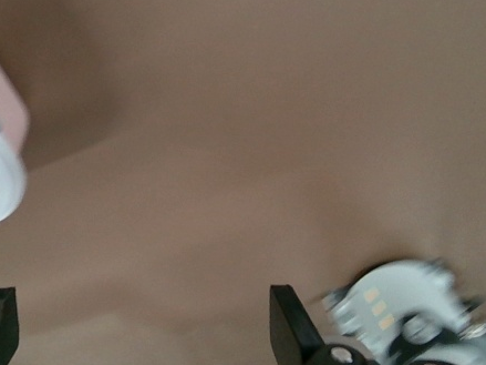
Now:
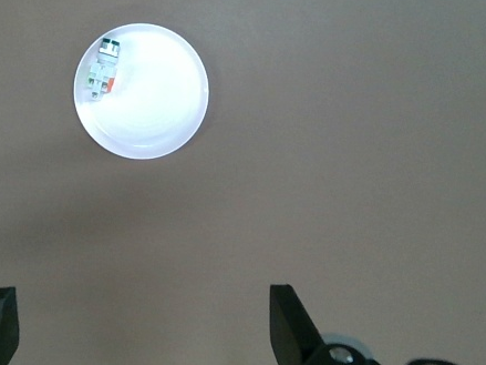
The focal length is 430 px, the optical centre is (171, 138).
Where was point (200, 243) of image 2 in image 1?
[426, 71]
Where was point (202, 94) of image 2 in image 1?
out of view
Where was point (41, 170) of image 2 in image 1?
[235, 12]
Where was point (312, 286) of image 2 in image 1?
out of view
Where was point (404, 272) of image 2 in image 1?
out of view
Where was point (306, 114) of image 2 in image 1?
out of view
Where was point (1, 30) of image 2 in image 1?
out of view
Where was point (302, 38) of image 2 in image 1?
out of view
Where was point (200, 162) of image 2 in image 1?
out of view
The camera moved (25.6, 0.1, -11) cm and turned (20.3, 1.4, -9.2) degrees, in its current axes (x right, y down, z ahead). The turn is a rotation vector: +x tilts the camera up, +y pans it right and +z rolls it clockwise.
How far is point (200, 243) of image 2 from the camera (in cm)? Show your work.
Same point in image 1: (426, 71)
Lens distortion: small
Corrected for the turn = (426, 71) rotated by (-20.3, -1.4, 9.2) degrees = (413, 266)
Disparity in x = 413 - 200 = 213 px
Pixels from centre = 413 - 171 = 242 px
Depth = (focal length * move right - pixels from centre * move ahead) / disparity = (430 * 25.6 - 242 * (-11)) / 213 = (11008 - (-2662)) / 213 = 13670 / 213 = 64.2 cm
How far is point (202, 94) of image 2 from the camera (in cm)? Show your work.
Same point in image 1: out of view, so can't triangulate
Depth: about 59.1 cm
